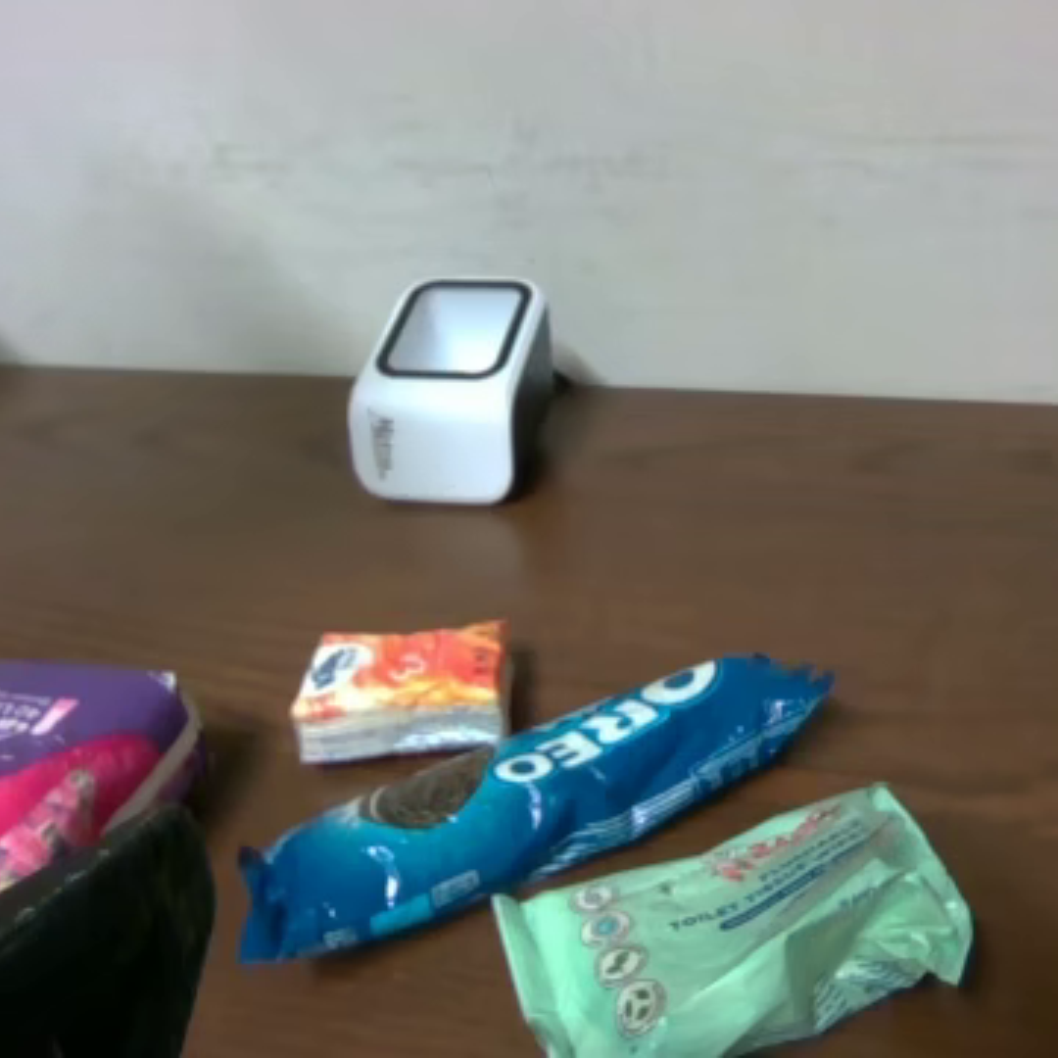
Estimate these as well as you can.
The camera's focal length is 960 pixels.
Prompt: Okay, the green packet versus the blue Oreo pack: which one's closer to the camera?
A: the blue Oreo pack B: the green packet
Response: B

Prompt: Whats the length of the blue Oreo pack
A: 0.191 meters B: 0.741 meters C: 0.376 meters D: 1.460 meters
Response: A

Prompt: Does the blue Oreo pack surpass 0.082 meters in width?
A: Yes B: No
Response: B

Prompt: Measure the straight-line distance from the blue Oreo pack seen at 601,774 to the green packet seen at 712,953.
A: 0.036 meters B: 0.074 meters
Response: B

